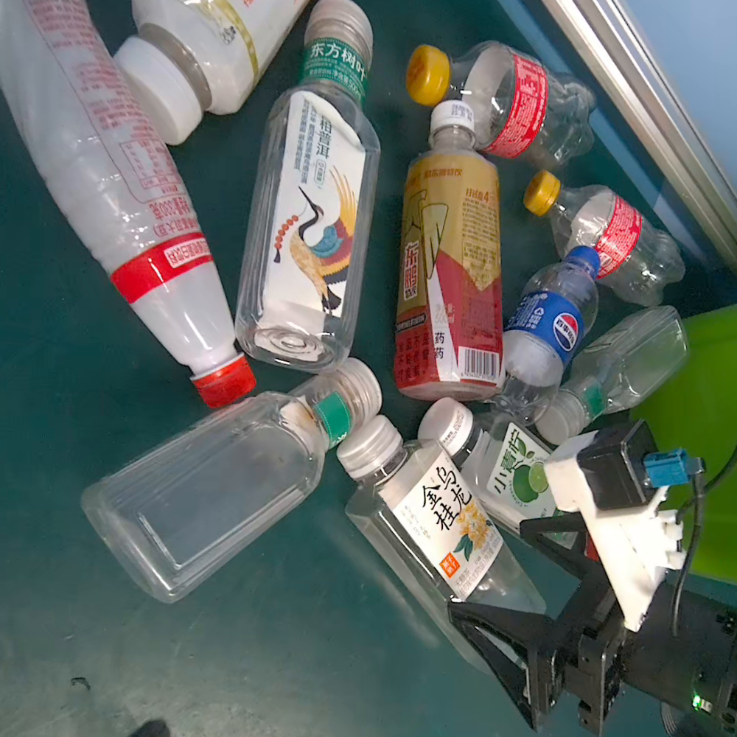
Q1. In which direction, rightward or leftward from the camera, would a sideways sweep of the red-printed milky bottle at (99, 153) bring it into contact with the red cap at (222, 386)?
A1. rightward

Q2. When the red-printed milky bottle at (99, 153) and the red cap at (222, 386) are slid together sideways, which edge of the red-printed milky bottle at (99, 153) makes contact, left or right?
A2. right

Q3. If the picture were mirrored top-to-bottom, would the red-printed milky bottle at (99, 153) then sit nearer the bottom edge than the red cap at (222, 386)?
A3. yes

